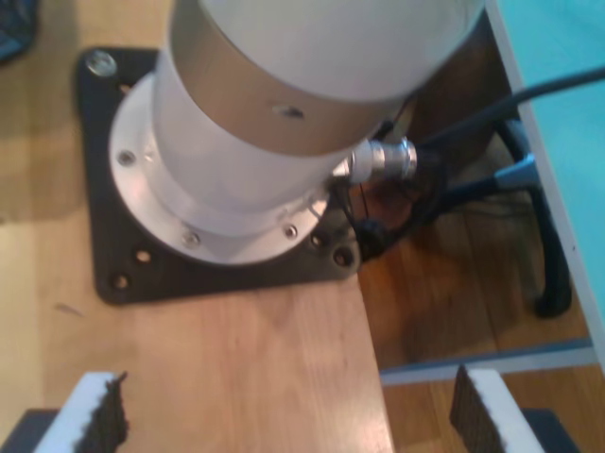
From the viewpoint of this photo, the surface at column 584, row 378 is 142.7 cm away.
Straight-line distance, the surface at column 485, row 291 to the black plate located at column 210, row 276: 118.3 cm.
A string stretched from the surface at column 274, row 80 to the surface at column 531, row 363 would measure 46.1 cm.
Measured from the camera, the black plate located at column 210, row 276 is 29.2 cm away.
The surface at column 485, row 291 has a depth from the camera of 136.9 cm.
